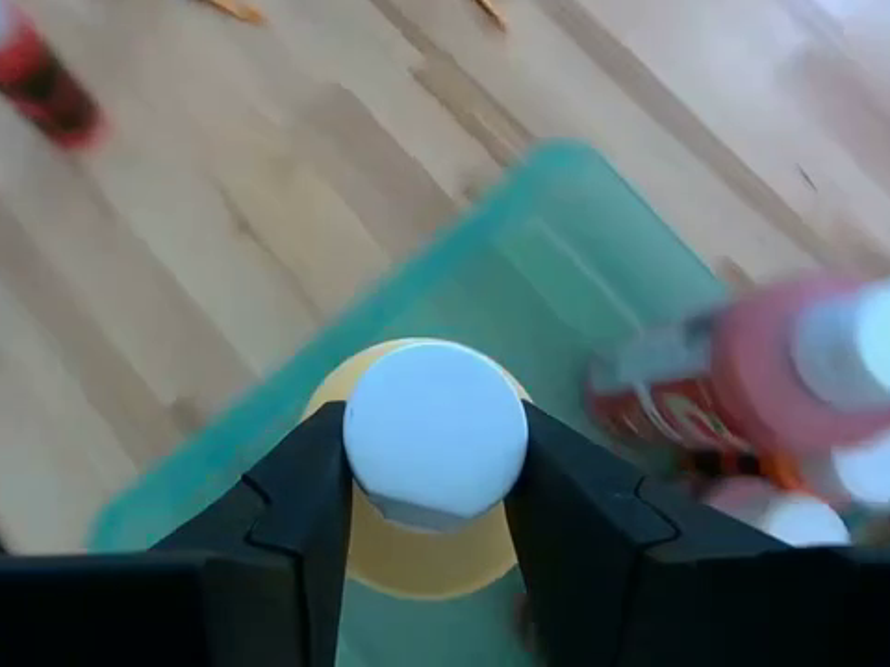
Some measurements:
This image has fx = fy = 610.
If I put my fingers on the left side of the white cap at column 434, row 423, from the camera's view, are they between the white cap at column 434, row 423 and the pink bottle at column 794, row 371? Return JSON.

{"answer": "no"}

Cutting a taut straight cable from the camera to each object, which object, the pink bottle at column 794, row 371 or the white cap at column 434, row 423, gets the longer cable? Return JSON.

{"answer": "the pink bottle"}

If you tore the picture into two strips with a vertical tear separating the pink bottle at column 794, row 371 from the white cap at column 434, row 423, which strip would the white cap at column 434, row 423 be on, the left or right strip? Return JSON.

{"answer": "left"}

